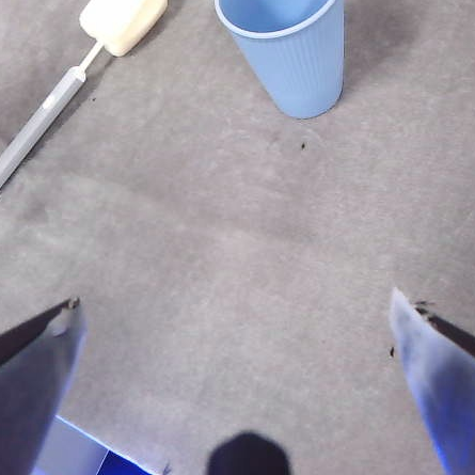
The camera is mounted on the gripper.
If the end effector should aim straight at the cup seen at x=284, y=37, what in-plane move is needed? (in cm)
About 2.6 centimeters right and 6.8 centimeters up.

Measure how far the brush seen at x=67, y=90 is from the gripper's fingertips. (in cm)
The fingertips are 39.7 centimeters from the brush seen at x=67, y=90.

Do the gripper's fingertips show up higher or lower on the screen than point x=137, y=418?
The gripper's fingertips are higher in the camera image.

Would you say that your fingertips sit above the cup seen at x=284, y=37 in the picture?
No.

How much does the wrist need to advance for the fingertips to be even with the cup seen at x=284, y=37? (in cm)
Roughly 19.1 centimeters ahead of the tips.

